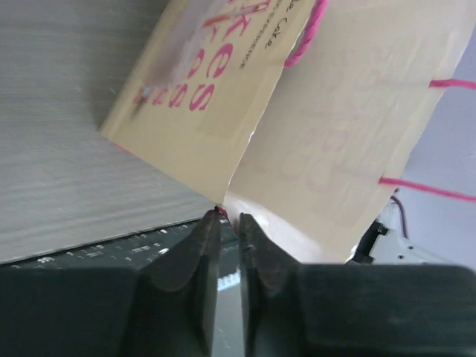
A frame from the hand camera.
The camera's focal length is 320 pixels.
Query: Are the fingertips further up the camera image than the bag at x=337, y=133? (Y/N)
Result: N.
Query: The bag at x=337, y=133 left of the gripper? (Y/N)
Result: N.
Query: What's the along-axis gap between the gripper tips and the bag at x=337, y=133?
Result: 11.0 cm.
